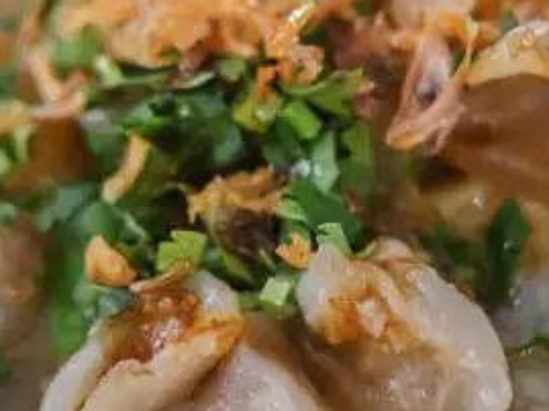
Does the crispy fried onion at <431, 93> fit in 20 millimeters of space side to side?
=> yes
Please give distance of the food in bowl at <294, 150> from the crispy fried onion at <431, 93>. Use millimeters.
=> roughly 20 millimeters
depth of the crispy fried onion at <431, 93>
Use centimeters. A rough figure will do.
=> Around 28 centimeters.
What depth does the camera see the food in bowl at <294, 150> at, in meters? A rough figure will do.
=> It's roughly 0.28 meters from the lens.
